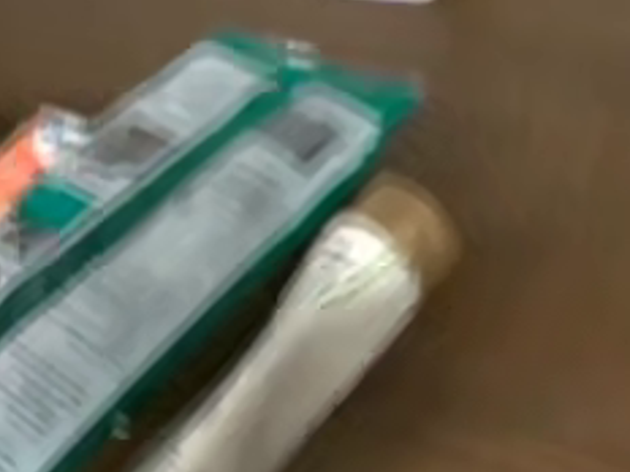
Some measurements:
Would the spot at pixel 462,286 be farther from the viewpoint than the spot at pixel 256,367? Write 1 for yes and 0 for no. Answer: 1
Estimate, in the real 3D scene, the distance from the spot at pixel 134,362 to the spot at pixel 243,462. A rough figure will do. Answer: 5 cm
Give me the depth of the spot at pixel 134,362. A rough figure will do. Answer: 33 cm
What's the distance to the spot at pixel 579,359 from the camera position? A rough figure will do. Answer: 35 cm
